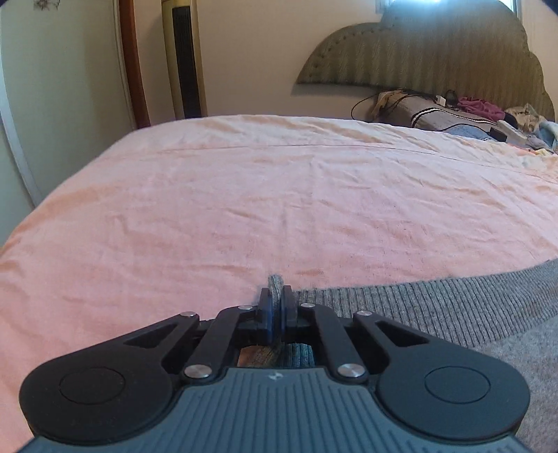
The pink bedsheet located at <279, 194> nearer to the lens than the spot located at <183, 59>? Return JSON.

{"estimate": true}

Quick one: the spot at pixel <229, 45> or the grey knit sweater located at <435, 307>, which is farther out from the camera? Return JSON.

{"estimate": "spot at pixel <229, 45>"}

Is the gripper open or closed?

Closed, or nearly so

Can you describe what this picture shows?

A black two-fingered gripper is at a piece of grey cloth lying on a surface covered with a pink sheet, with a pale panel and some cables in the background.

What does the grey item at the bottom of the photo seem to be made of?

It seems to be made of soft, textured fabric that looks knitted.

